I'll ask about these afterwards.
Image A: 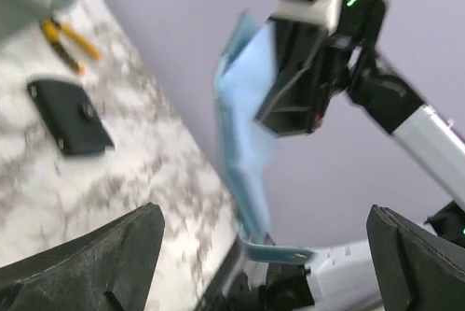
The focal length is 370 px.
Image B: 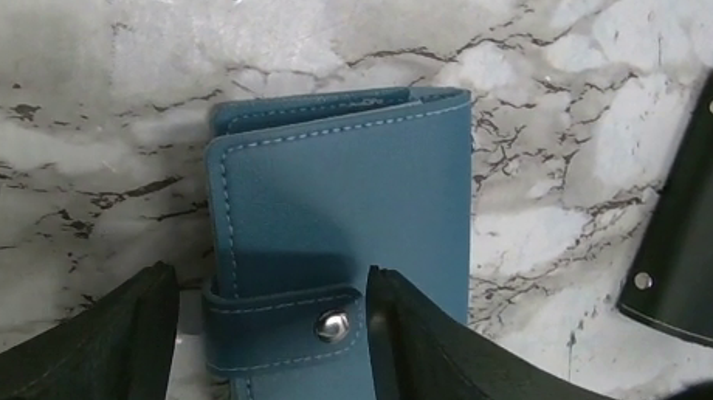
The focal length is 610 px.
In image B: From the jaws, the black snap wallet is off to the right as seen in the photo.
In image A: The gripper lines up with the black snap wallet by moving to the left.
